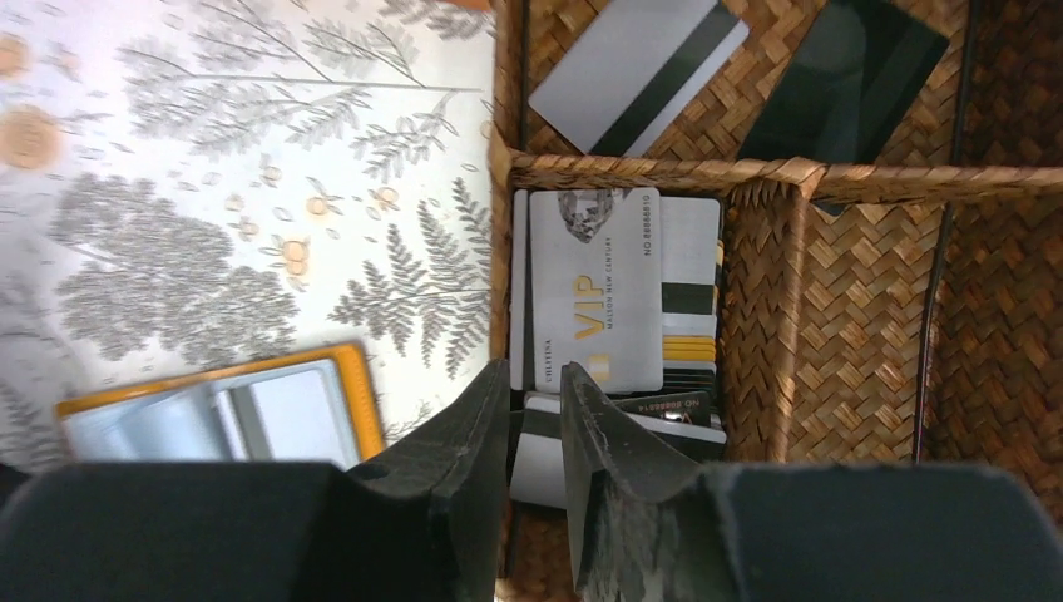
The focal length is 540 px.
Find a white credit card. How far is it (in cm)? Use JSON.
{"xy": [596, 226], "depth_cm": 22.6}
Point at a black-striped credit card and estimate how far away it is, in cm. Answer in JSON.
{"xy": [654, 47], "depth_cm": 23.3}
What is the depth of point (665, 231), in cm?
22.4
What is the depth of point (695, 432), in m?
0.225
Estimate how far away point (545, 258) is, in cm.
22.8
